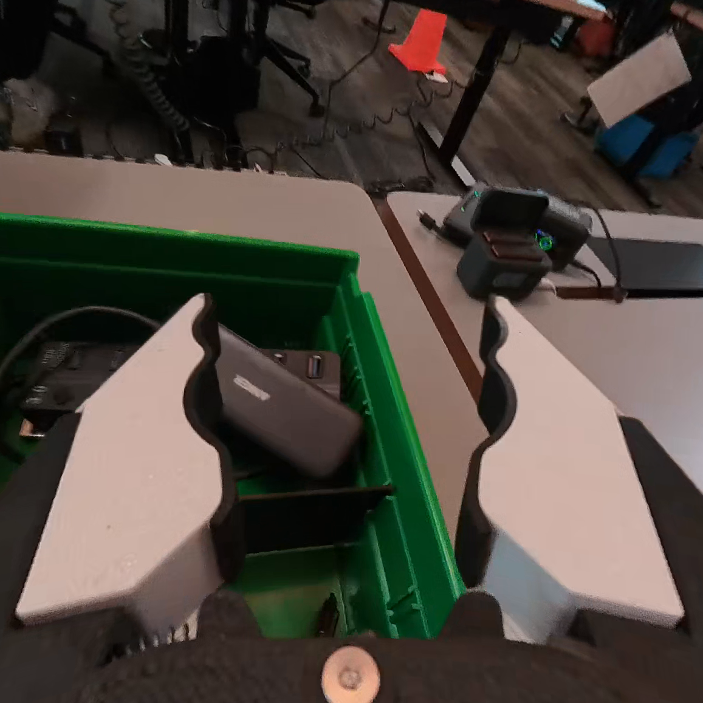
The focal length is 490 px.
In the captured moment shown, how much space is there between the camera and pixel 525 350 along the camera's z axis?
0.105m

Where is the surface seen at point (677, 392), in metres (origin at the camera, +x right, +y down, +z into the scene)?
(0.322, 0.040, 0.486)

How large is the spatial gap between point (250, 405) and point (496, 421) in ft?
0.556

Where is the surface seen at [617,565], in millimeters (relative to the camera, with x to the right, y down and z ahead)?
(35, 28, 65)

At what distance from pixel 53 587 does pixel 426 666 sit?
1.83 inches

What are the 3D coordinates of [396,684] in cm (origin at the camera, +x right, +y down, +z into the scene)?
(0.5, 3.4, 5.0)

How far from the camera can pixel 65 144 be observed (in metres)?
1.515

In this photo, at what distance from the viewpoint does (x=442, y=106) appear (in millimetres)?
2733

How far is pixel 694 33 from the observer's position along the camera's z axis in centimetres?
247.4

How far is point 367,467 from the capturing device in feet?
0.848

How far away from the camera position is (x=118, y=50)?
2045mm

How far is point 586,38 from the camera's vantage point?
14.823 feet

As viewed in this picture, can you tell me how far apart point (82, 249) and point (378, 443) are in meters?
0.188

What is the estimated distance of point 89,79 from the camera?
1844mm

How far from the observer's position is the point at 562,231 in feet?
1.737
